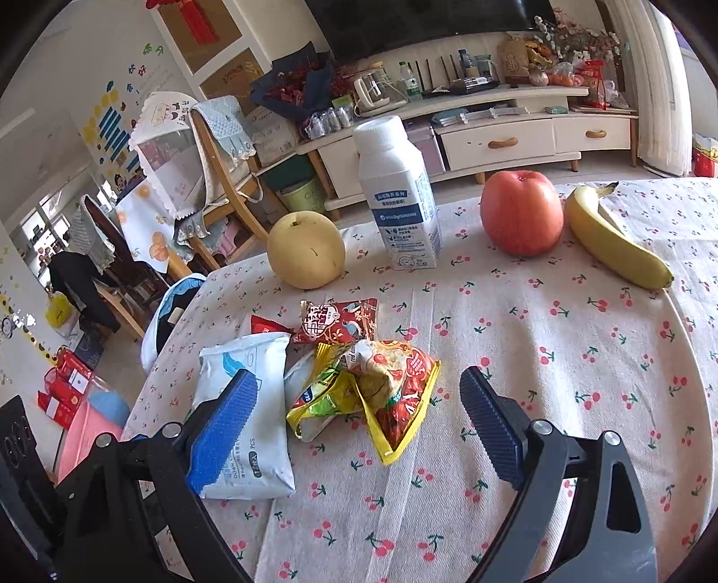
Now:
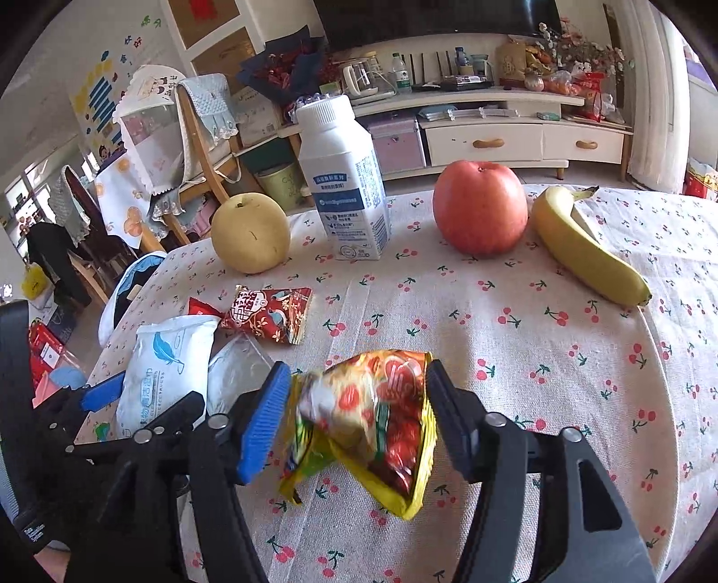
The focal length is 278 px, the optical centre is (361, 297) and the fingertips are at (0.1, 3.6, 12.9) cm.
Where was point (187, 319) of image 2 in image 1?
[256, 337]
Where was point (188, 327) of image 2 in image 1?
[259, 345]
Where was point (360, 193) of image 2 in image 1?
[419, 207]
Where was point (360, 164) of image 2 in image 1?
[417, 181]
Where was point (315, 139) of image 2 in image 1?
[374, 160]
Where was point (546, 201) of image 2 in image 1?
[576, 201]
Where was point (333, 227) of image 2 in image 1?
[393, 239]
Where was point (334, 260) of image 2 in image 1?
[393, 271]
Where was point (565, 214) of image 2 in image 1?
[593, 211]
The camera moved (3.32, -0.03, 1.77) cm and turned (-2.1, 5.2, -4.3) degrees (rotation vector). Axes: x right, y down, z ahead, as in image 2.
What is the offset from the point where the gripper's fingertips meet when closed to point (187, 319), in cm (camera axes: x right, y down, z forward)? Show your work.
Match in image 1: (256, 337)
Lens distortion: too large to triangulate
Depth by eye: about 19.8 cm
Right of the camera: about -14.4 cm
Down from the camera: about 1.9 cm
From the fingertips = (right, down, depth) - fingertips = (-14.4, 1.9, 19.8) - (0.1, 3.6, 12.9) = (-14.5, -1.7, 6.9) cm
Between the fingers? no
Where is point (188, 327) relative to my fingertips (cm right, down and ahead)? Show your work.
Match in image 1: (259, 345)
Lens distortion: too large to triangulate
Depth by eye: about 18.7 cm
Right of the camera: about -13.6 cm
Down from the camera: about 2.4 cm
From the fingertips = (right, down, depth) - fingertips = (-13.6, 2.4, 18.7) - (0.1, 3.6, 12.9) = (-13.7, -1.2, 5.8) cm
Between the fingers? no
